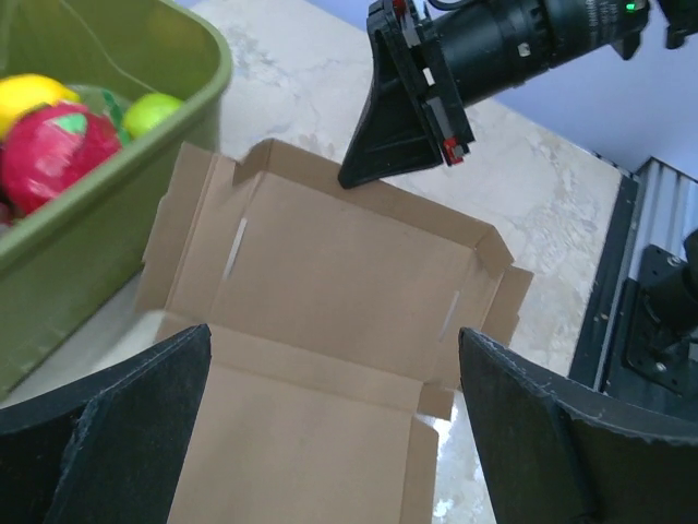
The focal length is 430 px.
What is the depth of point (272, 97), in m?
0.578
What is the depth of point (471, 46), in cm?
23.2
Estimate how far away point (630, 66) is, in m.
0.595
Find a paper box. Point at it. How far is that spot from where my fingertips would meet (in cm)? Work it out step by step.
Where the fingertips would meet: at (332, 335), depth ~ 14.8 cm
Paper box: at (327, 284), depth ~ 35.0 cm
Forward = object depth - fingertip depth = 35.0 - 14.8 = 20.2 cm
Right of the fingertips ~ -1.5 cm
Down from the fingertips ~ -0.9 cm
Total distance = sqrt(forward**2 + right**2 + down**2) = sqrt(20.2**2 + (-1.5)**2 + (-0.9)**2) = 20.3 cm
